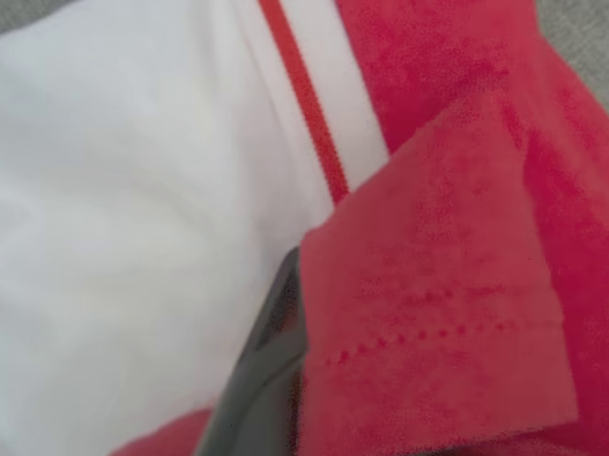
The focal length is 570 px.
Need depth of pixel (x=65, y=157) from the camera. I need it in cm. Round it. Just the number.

12

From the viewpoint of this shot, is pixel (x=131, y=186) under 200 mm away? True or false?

True.

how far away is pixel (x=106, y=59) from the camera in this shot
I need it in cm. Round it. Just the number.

11

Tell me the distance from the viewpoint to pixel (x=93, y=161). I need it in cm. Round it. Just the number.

11

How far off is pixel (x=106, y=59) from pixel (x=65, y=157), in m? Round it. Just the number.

0.02

